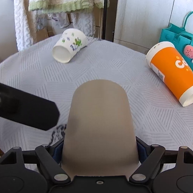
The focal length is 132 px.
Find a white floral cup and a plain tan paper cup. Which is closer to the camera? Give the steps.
White floral cup: pixel (69, 47), depth ~ 26.5 cm
Plain tan paper cup: pixel (99, 124), depth ~ 10.2 cm
Compare the depths: 10.2 < 26.5
Closer: plain tan paper cup
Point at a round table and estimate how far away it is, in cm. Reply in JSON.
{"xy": [27, 74], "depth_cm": 26.5}
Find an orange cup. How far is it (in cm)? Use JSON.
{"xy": [175, 73], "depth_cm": 21.5}
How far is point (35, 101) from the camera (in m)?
0.069
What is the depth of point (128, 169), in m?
0.090
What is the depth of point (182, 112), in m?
0.221
